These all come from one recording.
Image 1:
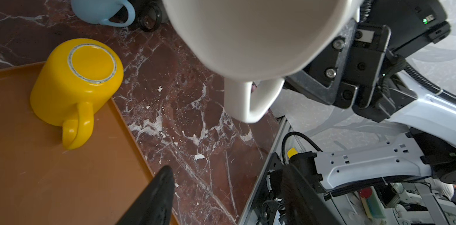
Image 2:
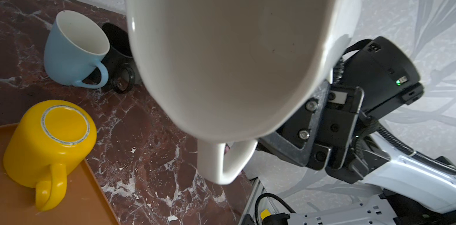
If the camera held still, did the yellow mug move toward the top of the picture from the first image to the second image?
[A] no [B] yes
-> A
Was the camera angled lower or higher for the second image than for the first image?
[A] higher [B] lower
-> A
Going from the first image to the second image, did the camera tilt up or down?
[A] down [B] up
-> B
